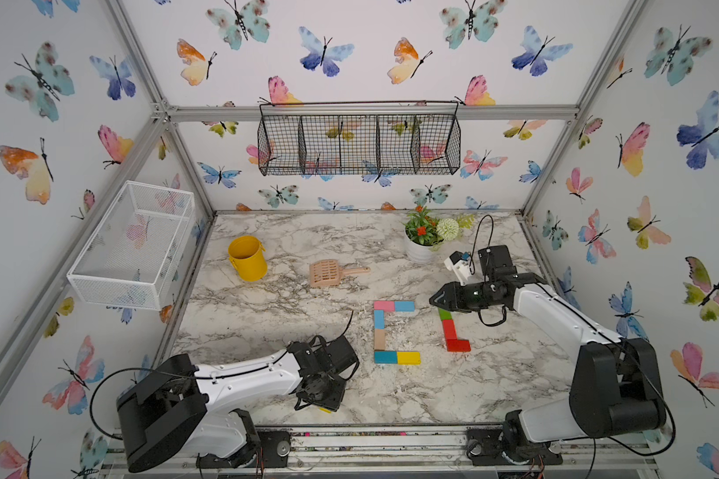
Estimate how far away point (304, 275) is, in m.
1.056
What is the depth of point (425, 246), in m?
0.978
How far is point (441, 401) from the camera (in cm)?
82.6
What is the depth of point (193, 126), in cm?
100.7
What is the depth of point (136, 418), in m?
0.439
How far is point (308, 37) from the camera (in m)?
0.826
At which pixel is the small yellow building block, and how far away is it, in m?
(404, 358), 0.885 m
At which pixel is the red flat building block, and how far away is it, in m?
(449, 330), 0.937 m
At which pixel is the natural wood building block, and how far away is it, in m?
(380, 335), 0.925 m
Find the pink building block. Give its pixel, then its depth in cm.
(379, 305), 98.2 cm
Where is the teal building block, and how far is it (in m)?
(384, 356), 0.890 m
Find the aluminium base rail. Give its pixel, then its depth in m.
(423, 448), 0.766 m
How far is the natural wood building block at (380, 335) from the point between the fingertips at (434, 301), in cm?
18.0
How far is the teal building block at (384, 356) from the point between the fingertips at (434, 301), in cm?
19.8
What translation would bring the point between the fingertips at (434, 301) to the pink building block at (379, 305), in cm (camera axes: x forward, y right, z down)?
10.8, -13.6, 3.1
